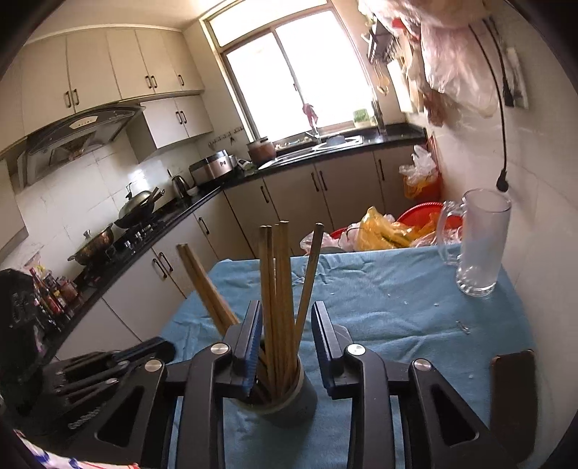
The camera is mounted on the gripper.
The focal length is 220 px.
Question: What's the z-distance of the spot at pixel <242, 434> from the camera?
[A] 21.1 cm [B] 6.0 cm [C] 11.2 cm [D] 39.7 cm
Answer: A

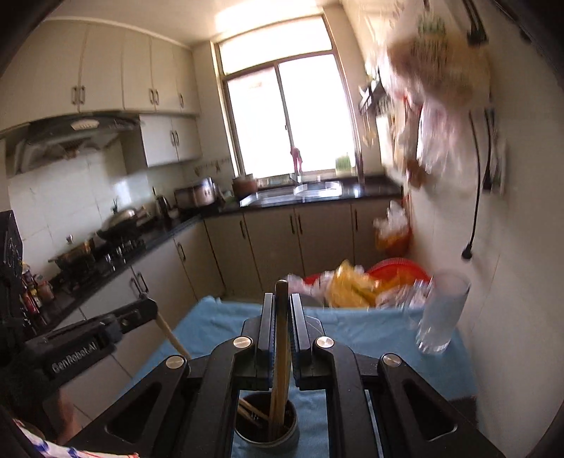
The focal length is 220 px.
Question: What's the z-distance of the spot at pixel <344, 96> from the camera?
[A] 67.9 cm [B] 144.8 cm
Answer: B

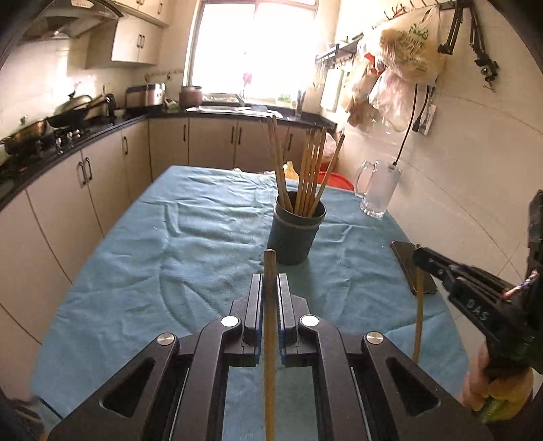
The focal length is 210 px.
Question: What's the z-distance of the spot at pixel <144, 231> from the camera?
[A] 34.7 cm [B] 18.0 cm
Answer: A

